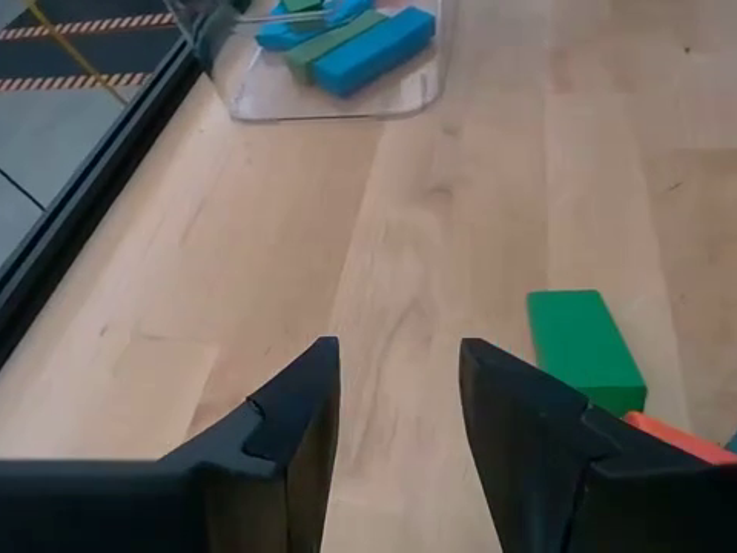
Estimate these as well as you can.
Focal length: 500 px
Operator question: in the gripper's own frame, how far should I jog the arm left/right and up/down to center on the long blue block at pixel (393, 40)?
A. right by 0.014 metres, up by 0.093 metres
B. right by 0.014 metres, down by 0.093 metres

A

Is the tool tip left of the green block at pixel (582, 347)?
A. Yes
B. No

A

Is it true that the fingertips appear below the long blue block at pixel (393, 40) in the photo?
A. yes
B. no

A

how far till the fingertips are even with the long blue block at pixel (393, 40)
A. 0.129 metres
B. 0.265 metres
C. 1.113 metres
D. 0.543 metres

B

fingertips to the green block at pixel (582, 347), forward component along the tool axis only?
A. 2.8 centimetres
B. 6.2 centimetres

B

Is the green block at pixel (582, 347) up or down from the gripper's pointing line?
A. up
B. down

B

